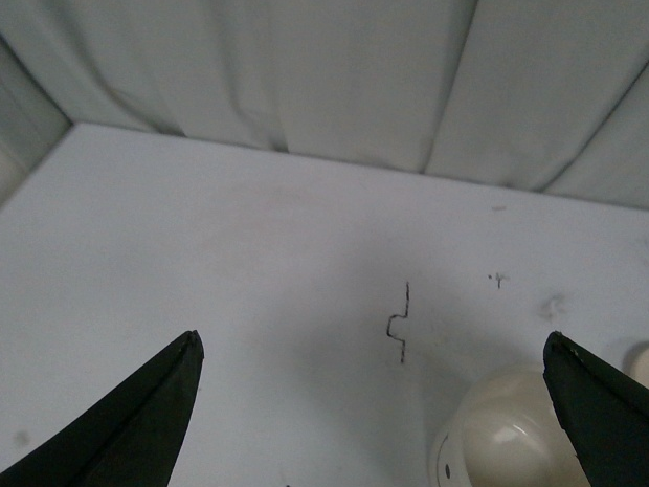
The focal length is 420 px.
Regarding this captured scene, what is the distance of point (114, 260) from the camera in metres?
0.373

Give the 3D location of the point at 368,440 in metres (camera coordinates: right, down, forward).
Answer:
(0.030, 0.134, 0.283)

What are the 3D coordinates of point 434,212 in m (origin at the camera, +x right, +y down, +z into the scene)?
(0.106, -0.030, 0.401)

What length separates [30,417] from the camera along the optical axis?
0.293m

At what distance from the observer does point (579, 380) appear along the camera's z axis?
0.085m

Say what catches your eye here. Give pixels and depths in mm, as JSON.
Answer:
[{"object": "mug", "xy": [505, 441], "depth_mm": 281}]

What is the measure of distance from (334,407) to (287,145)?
258 millimetres

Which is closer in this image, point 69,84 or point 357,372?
point 357,372

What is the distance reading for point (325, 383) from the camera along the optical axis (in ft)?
1.003

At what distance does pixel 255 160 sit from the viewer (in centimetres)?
44.4

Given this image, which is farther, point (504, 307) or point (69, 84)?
point (69, 84)

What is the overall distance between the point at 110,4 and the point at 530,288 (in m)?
0.413

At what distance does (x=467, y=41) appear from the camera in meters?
0.283

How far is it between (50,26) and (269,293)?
0.289 meters

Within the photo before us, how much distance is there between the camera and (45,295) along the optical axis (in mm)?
352

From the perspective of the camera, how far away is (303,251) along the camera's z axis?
0.376 metres

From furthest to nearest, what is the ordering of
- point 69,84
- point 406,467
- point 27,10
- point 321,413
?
point 69,84 > point 27,10 > point 321,413 > point 406,467

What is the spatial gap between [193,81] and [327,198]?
0.525 ft
